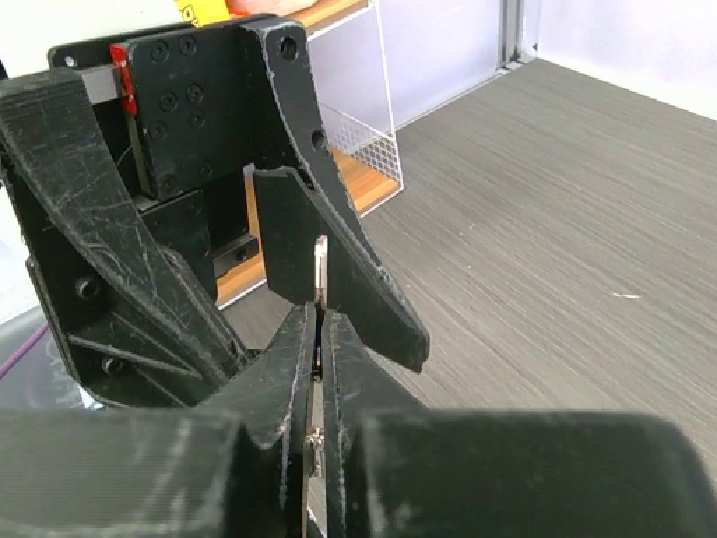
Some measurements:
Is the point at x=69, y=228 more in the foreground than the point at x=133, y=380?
Yes
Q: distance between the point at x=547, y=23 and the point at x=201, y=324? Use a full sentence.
A string stretched from the point at x=547, y=23 to the point at x=201, y=324 would measure 36.9in.
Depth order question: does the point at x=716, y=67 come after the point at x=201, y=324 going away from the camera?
Yes
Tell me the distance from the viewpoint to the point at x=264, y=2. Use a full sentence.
The depth of the point at x=264, y=2 is 21.4in.
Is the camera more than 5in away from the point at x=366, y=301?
Yes
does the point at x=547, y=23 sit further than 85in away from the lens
No
